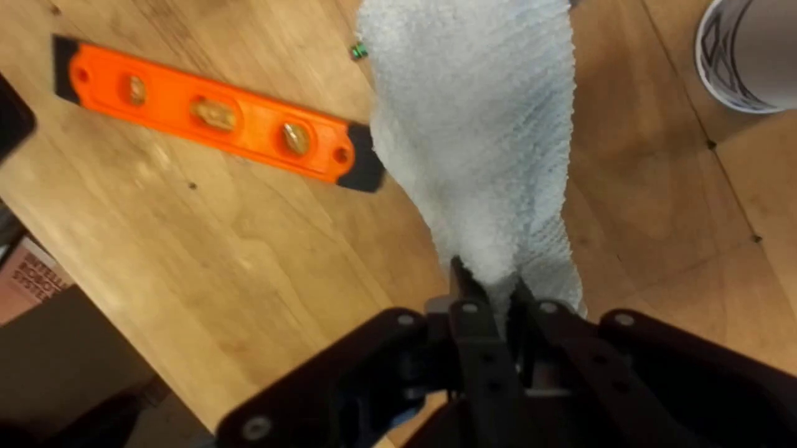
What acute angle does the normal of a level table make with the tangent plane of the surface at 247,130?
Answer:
~86 degrees
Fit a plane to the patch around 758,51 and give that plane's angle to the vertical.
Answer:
~6 degrees
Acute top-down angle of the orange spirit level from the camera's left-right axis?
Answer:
~15 degrees
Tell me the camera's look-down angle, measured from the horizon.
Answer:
~68 degrees
